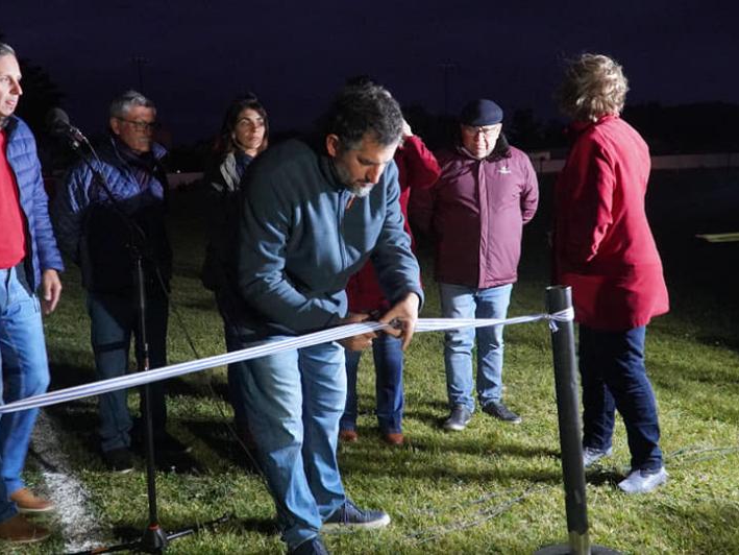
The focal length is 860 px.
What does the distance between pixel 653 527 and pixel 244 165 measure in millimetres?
2647

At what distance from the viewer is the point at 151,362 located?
484cm

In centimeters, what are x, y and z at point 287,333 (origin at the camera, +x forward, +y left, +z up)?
(338, 32, -22)

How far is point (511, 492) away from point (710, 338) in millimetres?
5112

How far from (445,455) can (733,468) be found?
1.50m

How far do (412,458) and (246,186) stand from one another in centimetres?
226

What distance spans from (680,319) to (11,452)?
7857 millimetres

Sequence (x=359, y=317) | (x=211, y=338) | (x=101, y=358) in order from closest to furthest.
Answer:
(x=359, y=317), (x=101, y=358), (x=211, y=338)

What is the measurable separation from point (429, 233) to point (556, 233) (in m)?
1.17

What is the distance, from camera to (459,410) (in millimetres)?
5380

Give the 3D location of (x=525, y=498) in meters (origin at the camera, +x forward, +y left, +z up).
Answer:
(4.27, -0.77, -1.08)

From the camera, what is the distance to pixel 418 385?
647 cm

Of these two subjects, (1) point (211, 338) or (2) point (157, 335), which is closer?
(2) point (157, 335)

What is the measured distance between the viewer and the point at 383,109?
9.82 feet

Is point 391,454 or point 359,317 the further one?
point 391,454

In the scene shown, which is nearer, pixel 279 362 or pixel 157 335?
pixel 279 362

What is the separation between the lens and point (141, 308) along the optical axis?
348cm

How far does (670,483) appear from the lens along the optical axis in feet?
14.5

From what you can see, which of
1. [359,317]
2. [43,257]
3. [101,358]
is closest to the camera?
[359,317]

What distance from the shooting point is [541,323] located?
8.94 m

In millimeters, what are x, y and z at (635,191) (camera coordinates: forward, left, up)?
(4169, -1262, 409)

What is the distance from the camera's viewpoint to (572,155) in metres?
4.16

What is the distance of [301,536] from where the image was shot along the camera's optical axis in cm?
345
